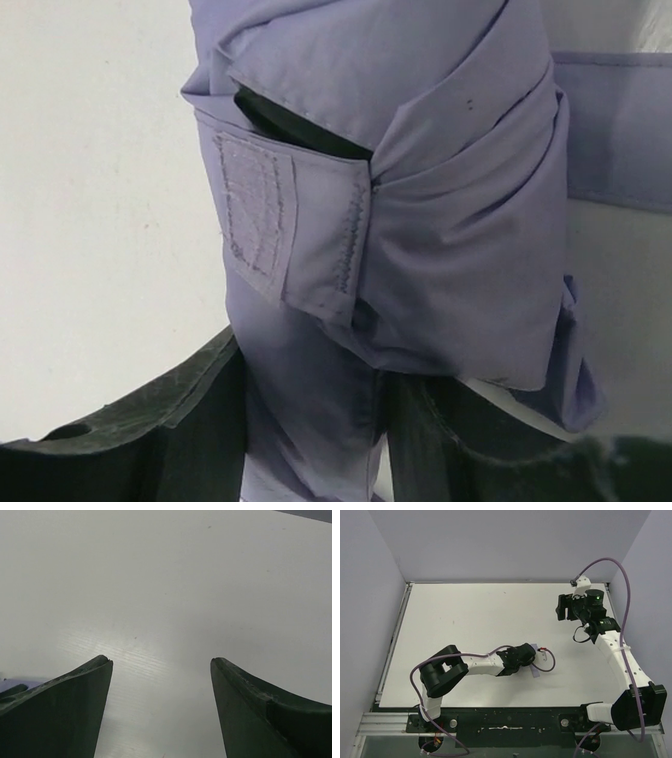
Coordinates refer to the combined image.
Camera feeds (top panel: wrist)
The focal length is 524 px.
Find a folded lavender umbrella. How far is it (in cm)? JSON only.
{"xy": [388, 197], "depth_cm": 10.0}
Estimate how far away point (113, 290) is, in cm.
27.2
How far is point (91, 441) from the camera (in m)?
0.07
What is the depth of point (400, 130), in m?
0.09
